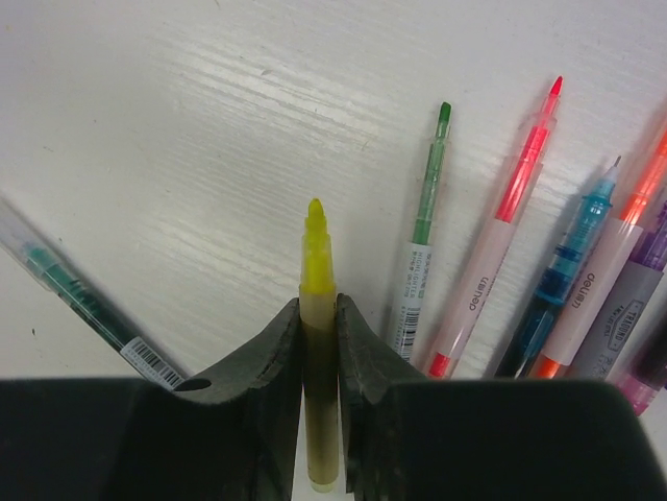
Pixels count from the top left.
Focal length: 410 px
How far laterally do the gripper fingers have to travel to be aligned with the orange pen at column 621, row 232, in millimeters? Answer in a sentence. To be in line with the orange pen at column 621, row 232, the fingertips should slide 92 millimeters to the right.
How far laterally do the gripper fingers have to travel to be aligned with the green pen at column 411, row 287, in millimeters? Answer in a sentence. To be in line with the green pen at column 411, row 287, the fingertips should slide 31 millimeters to the right.
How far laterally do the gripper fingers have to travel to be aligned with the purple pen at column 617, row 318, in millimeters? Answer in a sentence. To be in line with the purple pen at column 617, row 318, the fingertips should slide 94 millimeters to the right.
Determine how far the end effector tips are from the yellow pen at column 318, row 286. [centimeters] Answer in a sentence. The separation between the fingertips and the yellow pen at column 318, row 286 measures 2.6 centimeters.
